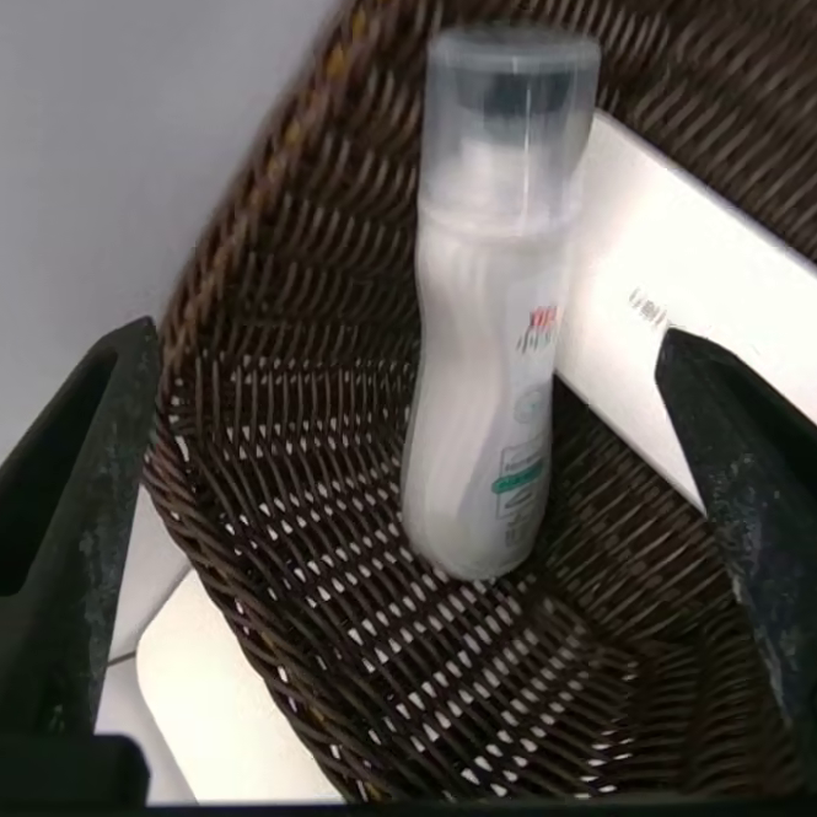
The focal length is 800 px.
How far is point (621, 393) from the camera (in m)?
0.214
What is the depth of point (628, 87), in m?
0.236
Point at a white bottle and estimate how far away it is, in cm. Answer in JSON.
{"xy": [514, 75], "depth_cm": 16.8}
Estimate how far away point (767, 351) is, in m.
0.192
